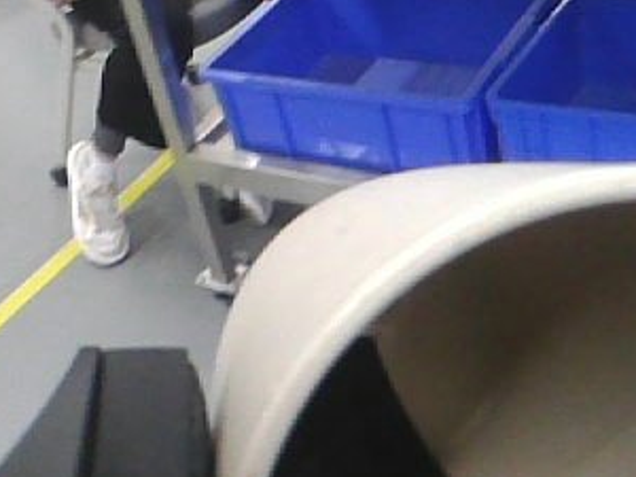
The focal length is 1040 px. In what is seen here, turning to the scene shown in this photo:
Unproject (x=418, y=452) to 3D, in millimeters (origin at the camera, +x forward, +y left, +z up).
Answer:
(98, -9, -19)

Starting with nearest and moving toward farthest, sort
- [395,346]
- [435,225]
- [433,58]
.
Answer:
1. [435,225]
2. [395,346]
3. [433,58]

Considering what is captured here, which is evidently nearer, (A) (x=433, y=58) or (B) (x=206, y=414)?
(B) (x=206, y=414)

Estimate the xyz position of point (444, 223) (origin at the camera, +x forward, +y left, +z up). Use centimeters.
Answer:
(9.2, -1.1, 0.1)

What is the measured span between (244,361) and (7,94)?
3.116 metres

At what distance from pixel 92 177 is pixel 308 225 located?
6.793ft

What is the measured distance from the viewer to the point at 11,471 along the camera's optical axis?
0.091 metres

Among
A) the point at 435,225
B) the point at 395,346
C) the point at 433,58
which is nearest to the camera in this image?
the point at 435,225

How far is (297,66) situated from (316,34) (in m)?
0.081

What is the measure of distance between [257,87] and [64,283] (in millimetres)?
820

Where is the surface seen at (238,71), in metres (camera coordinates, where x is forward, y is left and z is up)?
(1.693, 0.128, 0.274)

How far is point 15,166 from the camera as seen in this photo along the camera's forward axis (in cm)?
267.5

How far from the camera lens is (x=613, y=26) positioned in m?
1.583

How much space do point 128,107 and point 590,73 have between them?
0.855 metres

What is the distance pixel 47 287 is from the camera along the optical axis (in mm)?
2214

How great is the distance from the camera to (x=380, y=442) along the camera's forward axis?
99 millimetres

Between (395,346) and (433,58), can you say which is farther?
(433,58)

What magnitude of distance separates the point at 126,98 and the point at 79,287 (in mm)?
444

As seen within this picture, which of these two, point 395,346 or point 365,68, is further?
point 365,68

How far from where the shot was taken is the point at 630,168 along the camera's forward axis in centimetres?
9.2

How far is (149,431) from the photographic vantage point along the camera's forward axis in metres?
0.099

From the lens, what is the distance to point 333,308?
9.1cm

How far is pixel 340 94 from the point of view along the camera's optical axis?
150.8 centimetres
